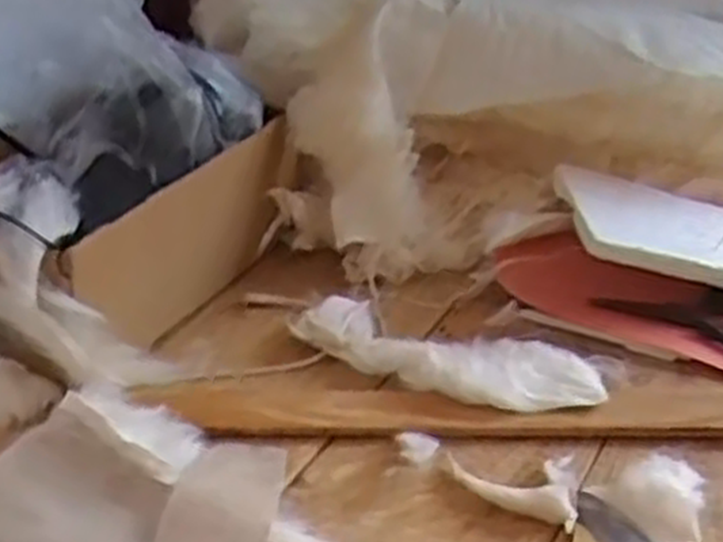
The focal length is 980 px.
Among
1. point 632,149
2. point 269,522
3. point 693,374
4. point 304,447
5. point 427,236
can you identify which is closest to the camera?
point 269,522

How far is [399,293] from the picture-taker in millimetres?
856

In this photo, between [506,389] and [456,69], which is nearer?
[506,389]

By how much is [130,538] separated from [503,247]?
1.380 feet

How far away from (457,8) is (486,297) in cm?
26.8

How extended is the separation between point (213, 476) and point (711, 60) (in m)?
0.606

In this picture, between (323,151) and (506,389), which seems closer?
(506,389)

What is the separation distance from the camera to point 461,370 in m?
0.713

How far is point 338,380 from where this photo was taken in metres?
0.737

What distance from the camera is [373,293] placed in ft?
2.804

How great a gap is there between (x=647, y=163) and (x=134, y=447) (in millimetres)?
635

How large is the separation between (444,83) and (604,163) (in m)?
0.213

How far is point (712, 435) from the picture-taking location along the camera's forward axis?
68.8cm

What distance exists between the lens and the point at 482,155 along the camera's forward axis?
99.4 centimetres

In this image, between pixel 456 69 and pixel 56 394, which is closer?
pixel 56 394

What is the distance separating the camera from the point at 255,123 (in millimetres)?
848

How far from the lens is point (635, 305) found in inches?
32.59

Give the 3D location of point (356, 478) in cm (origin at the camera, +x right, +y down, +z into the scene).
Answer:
(-0.4, 14.3, 66.0)

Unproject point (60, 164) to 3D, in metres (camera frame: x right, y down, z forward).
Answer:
(-0.231, -0.080, 0.778)

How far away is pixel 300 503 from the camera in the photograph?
642 millimetres

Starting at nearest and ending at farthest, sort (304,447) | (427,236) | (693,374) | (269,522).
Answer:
(269,522), (304,447), (693,374), (427,236)

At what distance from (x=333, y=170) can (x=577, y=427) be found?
331 mm

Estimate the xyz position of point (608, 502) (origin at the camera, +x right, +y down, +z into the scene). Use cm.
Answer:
(16.4, 15.3, 63.0)
